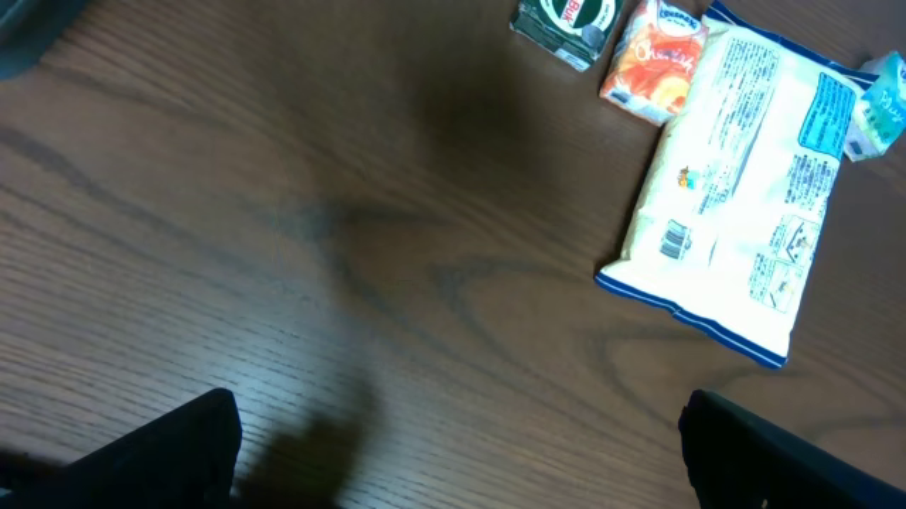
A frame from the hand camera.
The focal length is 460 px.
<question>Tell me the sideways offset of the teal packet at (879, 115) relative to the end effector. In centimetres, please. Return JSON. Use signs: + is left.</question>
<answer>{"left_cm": -32.0}</answer>
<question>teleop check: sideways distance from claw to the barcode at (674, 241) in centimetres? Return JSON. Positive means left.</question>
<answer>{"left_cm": -14.1}</answer>
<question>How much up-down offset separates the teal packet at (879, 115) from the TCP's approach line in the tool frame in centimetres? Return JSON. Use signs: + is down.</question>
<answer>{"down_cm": -1.6}</answer>
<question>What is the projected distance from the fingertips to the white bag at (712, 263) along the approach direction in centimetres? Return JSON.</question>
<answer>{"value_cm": 19.1}</answer>
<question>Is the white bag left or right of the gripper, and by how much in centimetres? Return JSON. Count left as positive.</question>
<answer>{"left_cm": -16.5}</answer>
